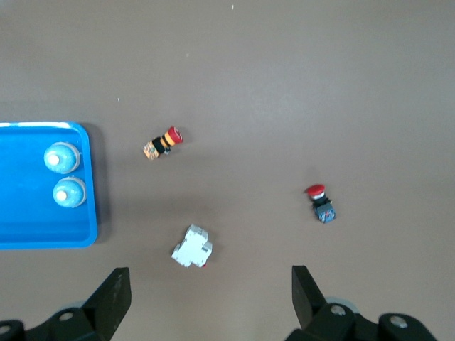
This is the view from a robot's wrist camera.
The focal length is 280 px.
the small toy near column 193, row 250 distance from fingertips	433 millimeters.
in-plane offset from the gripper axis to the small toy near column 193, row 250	Left 60 millimeters, down 154 millimeters.
